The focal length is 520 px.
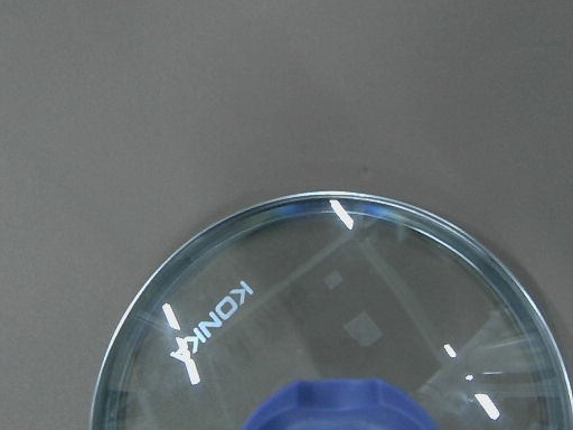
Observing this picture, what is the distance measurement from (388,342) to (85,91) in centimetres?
15.9

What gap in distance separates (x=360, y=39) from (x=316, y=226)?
0.265ft

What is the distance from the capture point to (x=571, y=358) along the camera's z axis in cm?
20.8

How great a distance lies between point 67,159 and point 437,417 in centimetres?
17.9

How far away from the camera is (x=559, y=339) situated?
8.18 inches

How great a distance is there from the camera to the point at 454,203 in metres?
0.21

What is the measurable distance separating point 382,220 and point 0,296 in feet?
0.51

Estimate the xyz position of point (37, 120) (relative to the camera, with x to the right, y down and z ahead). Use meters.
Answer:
(-0.101, -0.038, 0.213)

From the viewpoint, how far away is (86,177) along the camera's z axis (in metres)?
0.21

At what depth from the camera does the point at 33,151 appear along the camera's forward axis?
0.21 m

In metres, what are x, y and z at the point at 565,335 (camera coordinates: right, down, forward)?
(0.113, 0.049, 0.208)

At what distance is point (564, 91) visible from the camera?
8.39 inches

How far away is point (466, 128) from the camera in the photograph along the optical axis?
0.696 ft

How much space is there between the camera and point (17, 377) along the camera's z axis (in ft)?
0.68

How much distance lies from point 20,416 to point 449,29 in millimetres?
232

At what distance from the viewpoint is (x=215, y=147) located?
0.697 ft

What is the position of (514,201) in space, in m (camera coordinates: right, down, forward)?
(0.094, -0.006, 0.211)

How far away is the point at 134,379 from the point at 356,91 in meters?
0.14
